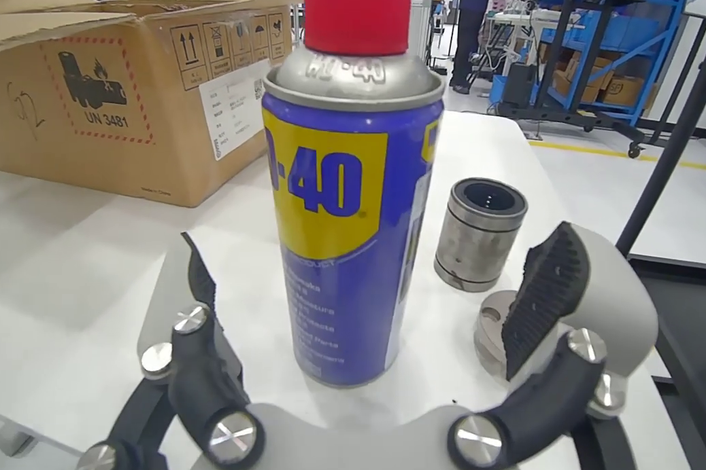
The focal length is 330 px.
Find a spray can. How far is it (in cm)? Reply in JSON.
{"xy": [352, 110], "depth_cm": 8.7}
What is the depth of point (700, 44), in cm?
220.6
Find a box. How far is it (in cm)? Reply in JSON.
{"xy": [135, 95], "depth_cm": 25.1}
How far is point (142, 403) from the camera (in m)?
0.07
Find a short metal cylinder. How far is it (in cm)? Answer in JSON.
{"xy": [485, 212], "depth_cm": 20.7}
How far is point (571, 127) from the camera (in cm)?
265.6
